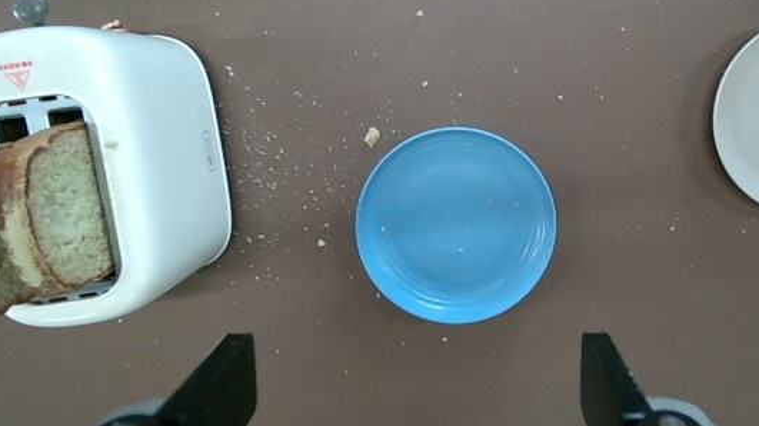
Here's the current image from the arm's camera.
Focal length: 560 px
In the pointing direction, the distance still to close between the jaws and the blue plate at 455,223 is 39.4cm.
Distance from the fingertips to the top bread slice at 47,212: 31.0cm.
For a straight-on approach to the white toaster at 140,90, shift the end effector 22.8cm left and 7.4cm up.
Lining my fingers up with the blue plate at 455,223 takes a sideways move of 1.0cm right.
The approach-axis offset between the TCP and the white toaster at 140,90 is 25.9cm.
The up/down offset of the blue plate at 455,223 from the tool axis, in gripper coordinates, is 6.1cm down.
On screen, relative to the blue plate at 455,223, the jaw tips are lower.
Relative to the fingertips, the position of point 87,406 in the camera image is lower.
